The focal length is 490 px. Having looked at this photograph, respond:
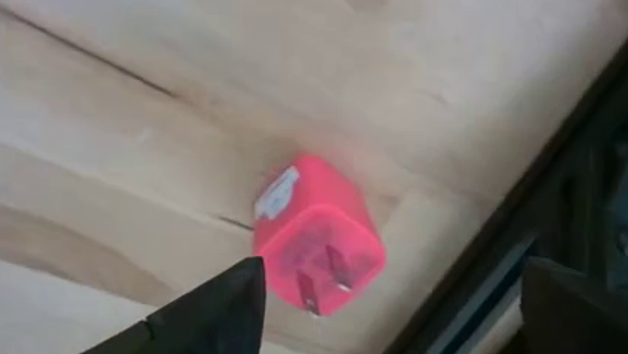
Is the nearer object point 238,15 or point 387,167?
point 238,15

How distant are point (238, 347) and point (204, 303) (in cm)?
1.1

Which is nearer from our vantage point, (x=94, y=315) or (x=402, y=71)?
(x=402, y=71)

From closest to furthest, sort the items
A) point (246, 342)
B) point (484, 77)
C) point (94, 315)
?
1. point (246, 342)
2. point (484, 77)
3. point (94, 315)

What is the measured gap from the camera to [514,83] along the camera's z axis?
0.578 feet

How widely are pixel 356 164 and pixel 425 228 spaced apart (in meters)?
0.04

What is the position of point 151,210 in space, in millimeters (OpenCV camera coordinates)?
(-59, 12, 185)

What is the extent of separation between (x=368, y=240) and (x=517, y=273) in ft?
0.26

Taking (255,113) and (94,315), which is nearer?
(255,113)

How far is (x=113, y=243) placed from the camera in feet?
0.62

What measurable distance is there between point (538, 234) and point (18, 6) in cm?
18.6

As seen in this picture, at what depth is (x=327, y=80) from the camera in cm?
17.0

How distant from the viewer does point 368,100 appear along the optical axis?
17.4 cm

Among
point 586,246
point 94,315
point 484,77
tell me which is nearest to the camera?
point 586,246

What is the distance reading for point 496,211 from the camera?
0.20 metres

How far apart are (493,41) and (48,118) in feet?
0.49

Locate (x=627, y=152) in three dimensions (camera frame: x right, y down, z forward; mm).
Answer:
(109, -9, 161)

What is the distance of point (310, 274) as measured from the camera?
0.500 ft

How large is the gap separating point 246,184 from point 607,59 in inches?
5.61

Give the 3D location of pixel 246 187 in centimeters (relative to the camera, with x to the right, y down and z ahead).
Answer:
(-2.5, 0.4, 18.5)

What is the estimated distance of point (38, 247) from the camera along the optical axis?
0.616 ft

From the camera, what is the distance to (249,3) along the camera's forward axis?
156mm

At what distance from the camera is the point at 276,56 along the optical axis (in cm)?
16.4
